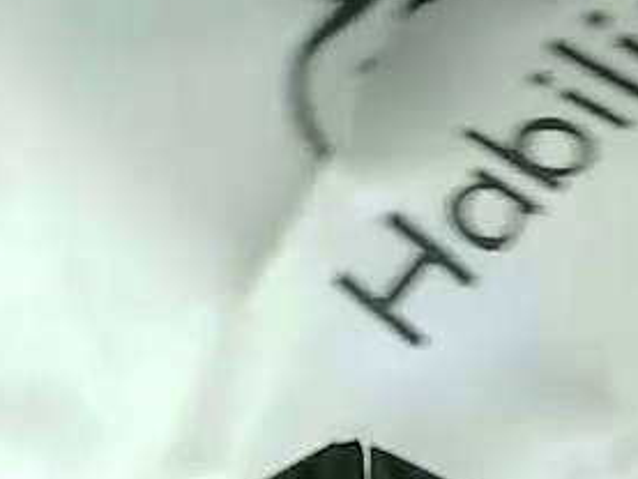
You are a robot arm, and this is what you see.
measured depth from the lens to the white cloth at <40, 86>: 0.178 meters
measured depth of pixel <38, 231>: 0.186 meters
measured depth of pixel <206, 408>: 0.191 meters
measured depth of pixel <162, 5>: 0.171 meters
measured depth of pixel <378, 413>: 0.186 meters
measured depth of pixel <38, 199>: 0.184 meters
